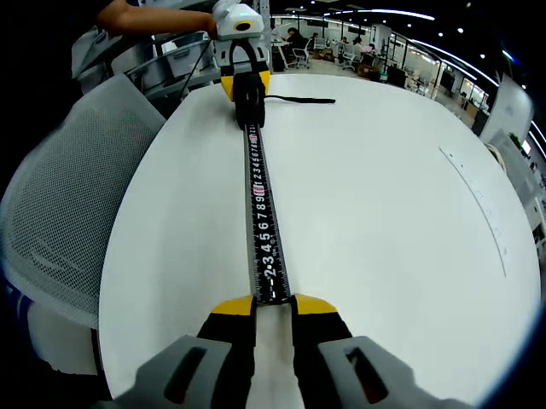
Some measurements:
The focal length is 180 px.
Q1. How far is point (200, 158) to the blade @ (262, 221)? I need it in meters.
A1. 0.141 meters

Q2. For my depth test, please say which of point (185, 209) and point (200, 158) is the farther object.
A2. Point (200, 158)

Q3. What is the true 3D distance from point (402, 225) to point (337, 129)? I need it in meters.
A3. 0.179 meters

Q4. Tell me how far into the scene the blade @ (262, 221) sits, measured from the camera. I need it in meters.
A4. 0.152 meters

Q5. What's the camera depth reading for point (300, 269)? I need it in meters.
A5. 0.137 meters

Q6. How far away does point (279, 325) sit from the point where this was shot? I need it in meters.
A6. 0.112 meters

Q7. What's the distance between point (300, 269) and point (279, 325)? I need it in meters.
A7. 0.048 meters

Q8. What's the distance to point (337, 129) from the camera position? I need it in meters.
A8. 0.254 meters

